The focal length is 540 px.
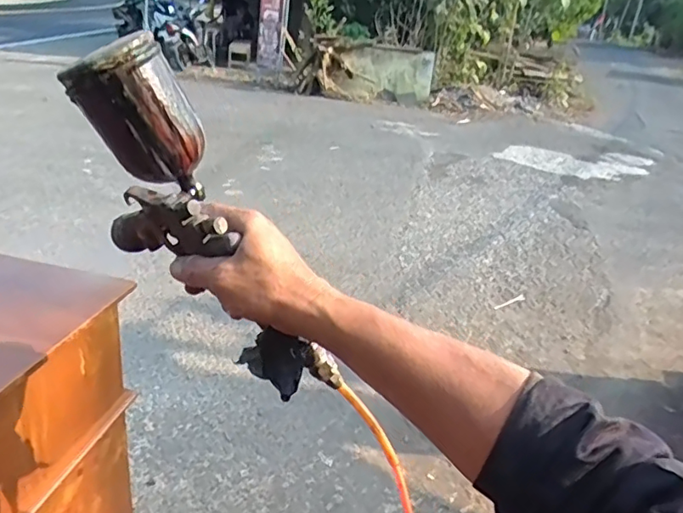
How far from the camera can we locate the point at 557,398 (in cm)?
35.1

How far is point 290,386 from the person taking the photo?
1.403 feet

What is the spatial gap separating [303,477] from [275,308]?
1.682 metres

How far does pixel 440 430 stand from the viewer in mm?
379

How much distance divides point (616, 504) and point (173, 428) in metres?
1.975

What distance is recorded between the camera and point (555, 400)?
35.0 cm

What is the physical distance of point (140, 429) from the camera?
2.053 m

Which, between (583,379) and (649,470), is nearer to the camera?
(649,470)

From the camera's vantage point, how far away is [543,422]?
340 mm

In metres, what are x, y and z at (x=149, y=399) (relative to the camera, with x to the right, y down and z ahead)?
(-0.780, 0.580, 2.202)

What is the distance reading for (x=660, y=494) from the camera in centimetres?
29.7

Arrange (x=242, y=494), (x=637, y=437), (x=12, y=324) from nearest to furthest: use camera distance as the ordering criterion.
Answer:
1. (x=637, y=437)
2. (x=12, y=324)
3. (x=242, y=494)

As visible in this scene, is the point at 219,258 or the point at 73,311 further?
the point at 73,311

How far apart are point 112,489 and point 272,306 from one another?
54.9cm

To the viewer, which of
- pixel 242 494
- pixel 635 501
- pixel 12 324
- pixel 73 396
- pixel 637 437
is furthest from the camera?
pixel 242 494

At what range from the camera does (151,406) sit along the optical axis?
85.64 inches

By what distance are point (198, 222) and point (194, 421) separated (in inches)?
72.98

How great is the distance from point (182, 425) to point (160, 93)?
1861mm

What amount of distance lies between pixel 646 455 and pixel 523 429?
0.233 ft

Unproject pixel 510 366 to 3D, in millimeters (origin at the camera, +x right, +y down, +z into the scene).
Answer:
(117, 76, 378)

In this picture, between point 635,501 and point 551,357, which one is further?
point 551,357

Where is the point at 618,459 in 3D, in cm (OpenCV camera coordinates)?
(16.4, 12.0, 32.2)

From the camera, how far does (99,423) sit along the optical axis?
0.694m
